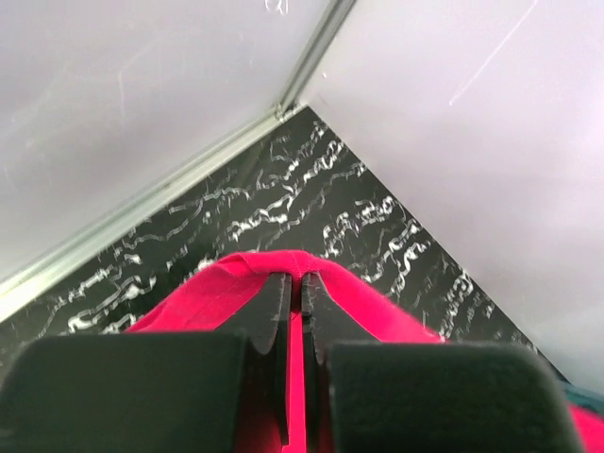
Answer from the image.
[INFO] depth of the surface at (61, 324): 0.467 meters
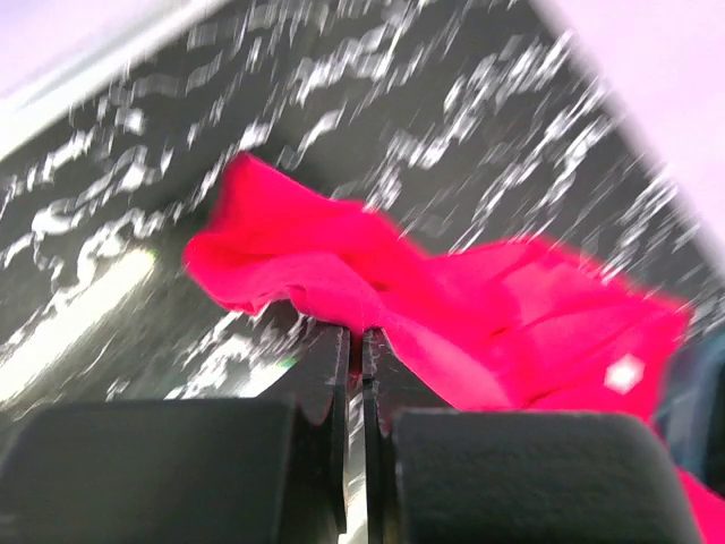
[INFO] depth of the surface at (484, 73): 0.520 meters
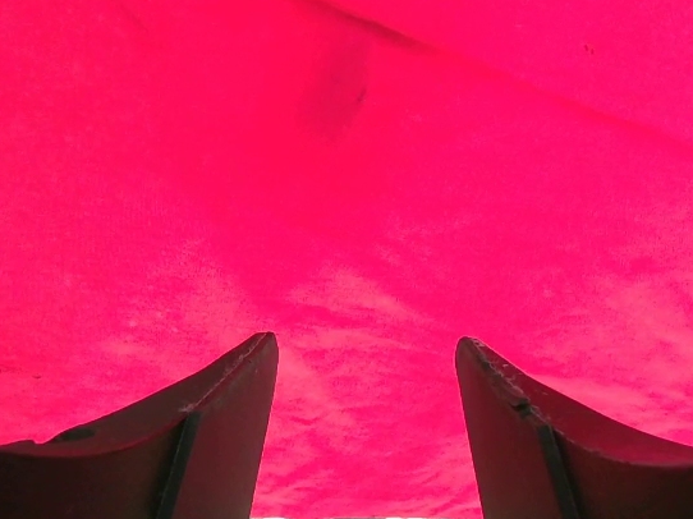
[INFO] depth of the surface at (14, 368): 0.211 meters
